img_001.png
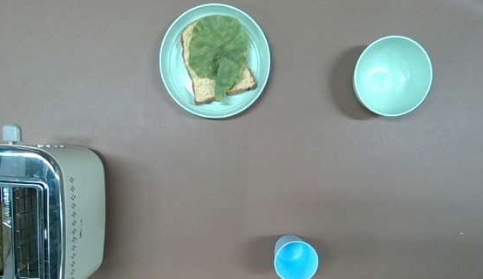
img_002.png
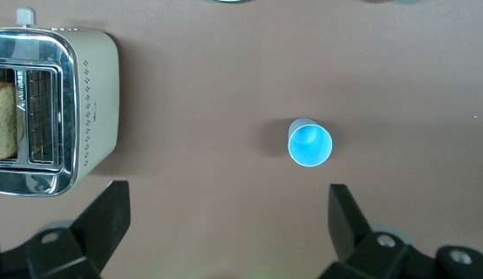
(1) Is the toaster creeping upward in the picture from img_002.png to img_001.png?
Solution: no
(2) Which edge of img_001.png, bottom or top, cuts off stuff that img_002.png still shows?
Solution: bottom
